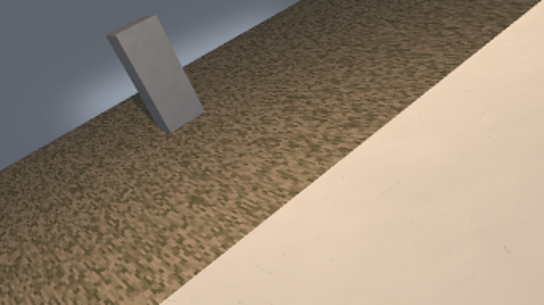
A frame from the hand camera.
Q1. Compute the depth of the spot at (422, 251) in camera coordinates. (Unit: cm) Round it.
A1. The depth is 30 centimeters.

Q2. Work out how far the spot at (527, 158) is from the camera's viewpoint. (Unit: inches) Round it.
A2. Maybe 13 inches.

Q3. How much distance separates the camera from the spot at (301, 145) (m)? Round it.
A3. I'd say 2.59 meters.

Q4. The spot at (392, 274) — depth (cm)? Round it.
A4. About 29 centimeters from the camera.

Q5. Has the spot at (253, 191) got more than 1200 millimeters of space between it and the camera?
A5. yes

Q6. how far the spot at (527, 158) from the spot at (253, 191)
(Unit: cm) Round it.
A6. 205 centimeters

